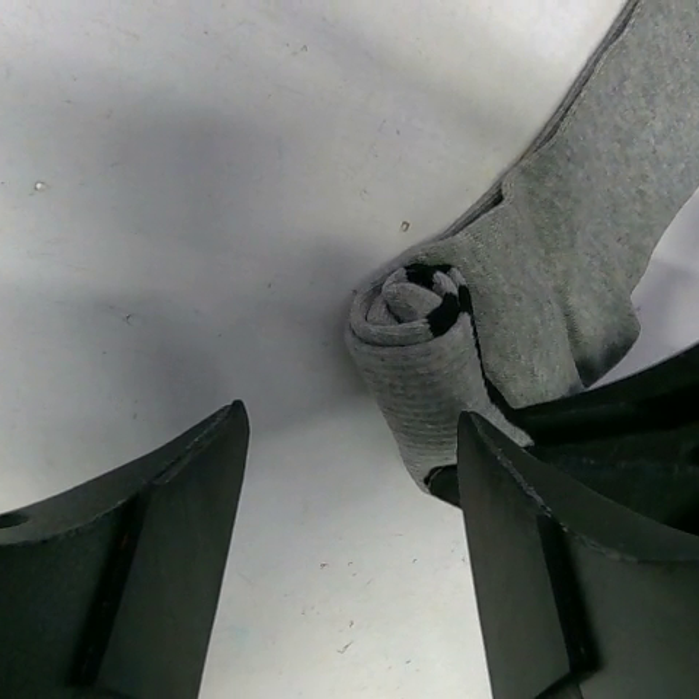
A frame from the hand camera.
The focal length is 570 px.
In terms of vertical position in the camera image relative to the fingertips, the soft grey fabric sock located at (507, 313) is further up.
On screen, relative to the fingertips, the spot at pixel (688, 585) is lower.
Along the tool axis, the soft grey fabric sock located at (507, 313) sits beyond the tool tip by 52 mm.
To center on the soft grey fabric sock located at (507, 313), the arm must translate right.
